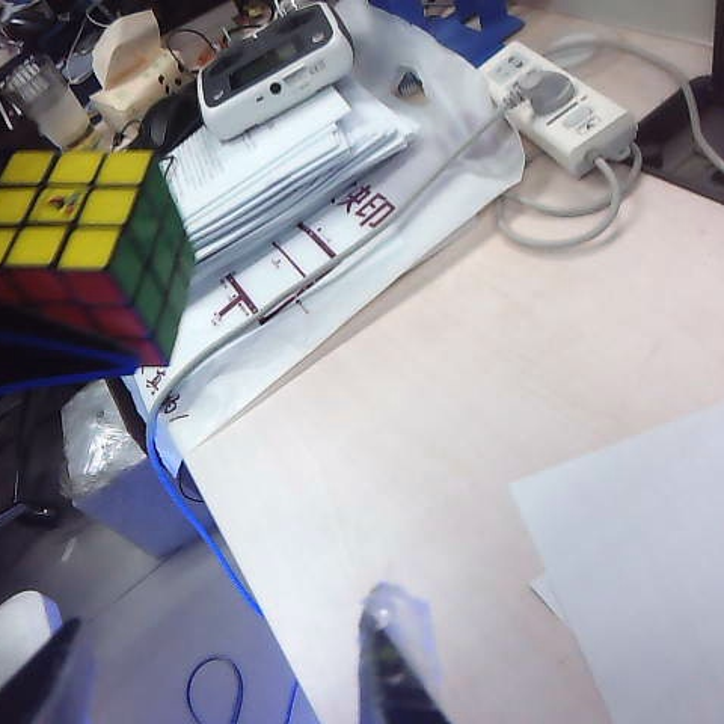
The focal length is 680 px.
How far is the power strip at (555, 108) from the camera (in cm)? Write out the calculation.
True size ~ 6.1 cm
Edges: (534, 141), (575, 79)
Size in pixels = sqrt((575 - 534)**2 + (141 - 79)**2) = 74 px
Distance = focal length * true size / size in pixels = 680 * 6.1 / 74 = 56.1 cm
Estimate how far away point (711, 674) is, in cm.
34.8
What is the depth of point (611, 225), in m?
0.55
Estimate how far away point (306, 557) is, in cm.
49.4
